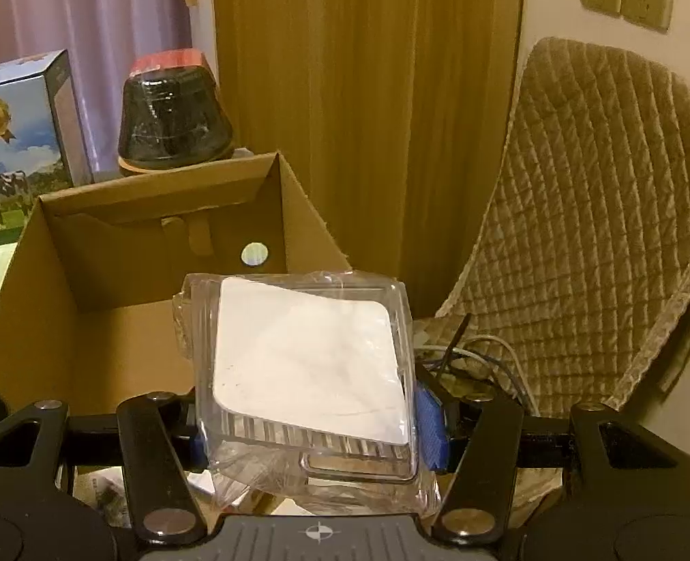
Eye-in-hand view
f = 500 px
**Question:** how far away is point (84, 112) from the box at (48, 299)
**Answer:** 122.8 cm.

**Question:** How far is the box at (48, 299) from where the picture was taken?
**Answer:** 34.9 cm.

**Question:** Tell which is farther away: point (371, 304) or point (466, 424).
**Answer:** Point (371, 304).

